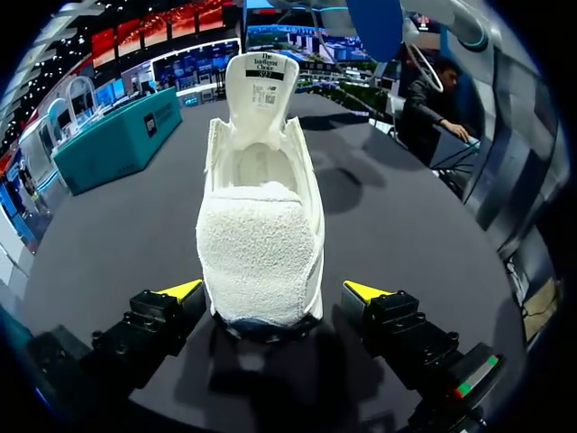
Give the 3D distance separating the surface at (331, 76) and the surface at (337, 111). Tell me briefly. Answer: They're about 213.9 centimetres apart.
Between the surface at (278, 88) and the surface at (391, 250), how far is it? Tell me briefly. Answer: Roughly 20.3 centimetres in a straight line.
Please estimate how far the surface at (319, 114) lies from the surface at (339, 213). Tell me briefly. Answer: I'd say 44.3 centimetres.
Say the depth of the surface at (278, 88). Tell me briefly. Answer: It's about 15.1 centimetres away.
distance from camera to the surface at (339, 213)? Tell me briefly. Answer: Depth: 22.5 centimetres.
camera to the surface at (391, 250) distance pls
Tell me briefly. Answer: Somewhere near 18.4 centimetres.
